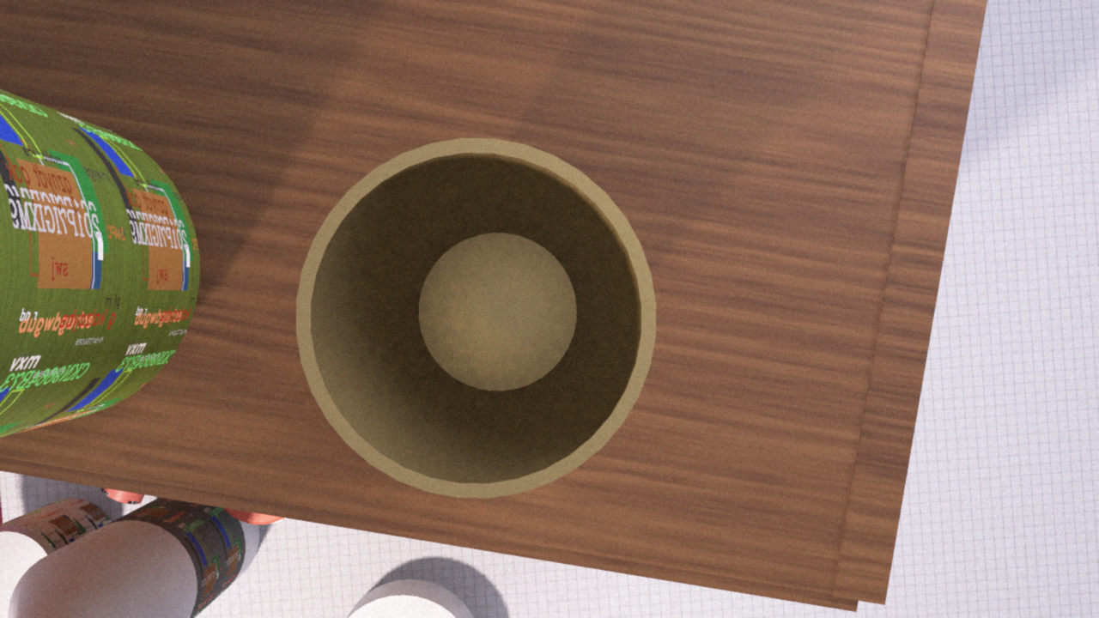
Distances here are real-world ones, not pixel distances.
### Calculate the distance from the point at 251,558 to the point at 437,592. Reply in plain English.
Best guess: 151 mm.

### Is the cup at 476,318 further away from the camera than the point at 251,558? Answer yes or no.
no

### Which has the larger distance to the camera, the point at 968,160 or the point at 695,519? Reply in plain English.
the point at 968,160

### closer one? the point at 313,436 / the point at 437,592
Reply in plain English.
The point at 313,436 sits closer.

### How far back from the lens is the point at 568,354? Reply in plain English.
307 mm from the camera.

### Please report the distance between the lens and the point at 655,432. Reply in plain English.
About 318 mm.

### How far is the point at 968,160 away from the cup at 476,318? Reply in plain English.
My estimate is 679 mm.

